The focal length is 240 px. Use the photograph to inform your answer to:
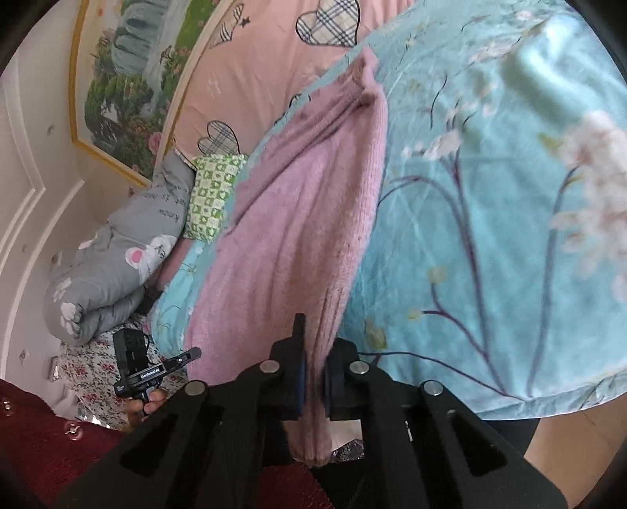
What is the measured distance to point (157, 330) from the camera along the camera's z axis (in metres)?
0.651

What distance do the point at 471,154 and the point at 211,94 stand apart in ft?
2.608

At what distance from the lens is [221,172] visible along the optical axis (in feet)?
2.625

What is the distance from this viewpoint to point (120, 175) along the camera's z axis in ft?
4.253

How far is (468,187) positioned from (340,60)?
1.933 feet

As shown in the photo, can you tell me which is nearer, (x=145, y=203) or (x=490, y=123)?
(x=490, y=123)

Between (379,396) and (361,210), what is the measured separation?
3.64 inches

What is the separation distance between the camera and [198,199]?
2.683 feet

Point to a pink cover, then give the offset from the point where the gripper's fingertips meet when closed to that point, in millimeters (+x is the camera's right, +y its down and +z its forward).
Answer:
(254, 78), offset (-160, -555, 404)

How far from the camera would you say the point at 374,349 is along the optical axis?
103 mm

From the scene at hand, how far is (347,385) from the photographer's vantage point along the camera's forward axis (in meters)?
0.075

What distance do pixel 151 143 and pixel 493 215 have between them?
1.531 meters

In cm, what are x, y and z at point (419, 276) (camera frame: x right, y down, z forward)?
(4.6, 0.7, 9.5)

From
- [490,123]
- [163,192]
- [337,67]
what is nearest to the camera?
[490,123]

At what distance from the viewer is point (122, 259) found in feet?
1.979

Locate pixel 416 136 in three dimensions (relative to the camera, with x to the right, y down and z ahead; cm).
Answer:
(6.7, -7.8, 12.6)

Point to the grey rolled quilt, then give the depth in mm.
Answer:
(106,266), 561 mm

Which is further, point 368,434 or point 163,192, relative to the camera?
point 163,192

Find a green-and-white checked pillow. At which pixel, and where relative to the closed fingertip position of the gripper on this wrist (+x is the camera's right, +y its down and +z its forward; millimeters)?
[212,195], offset (-356, -272, 674)

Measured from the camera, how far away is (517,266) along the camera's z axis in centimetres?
6.0
